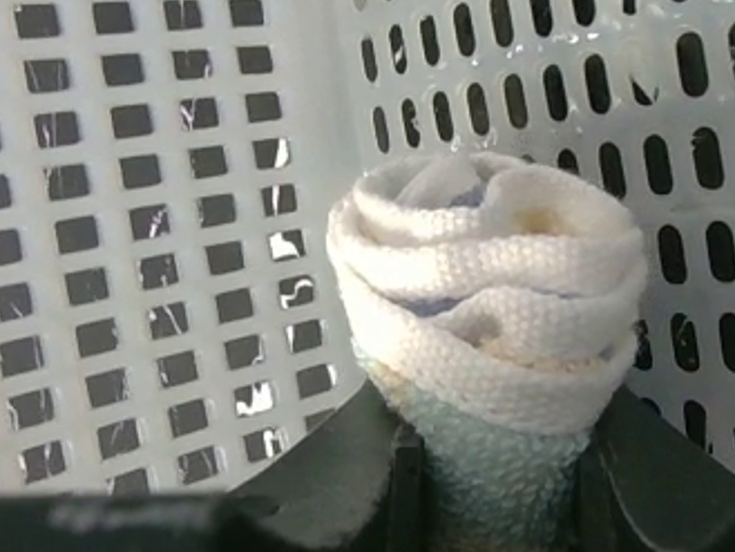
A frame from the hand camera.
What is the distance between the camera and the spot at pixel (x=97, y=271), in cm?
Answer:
16.8 centimeters.
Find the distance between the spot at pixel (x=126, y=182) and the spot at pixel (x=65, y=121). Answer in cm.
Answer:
1.5 centimeters.
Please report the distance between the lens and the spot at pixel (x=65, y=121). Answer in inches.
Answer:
6.5 inches.
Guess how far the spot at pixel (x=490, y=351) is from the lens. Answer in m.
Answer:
0.098 meters.
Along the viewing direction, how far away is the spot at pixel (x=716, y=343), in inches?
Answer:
5.5 inches.
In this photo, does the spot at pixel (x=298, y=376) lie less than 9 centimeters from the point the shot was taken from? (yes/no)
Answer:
No.
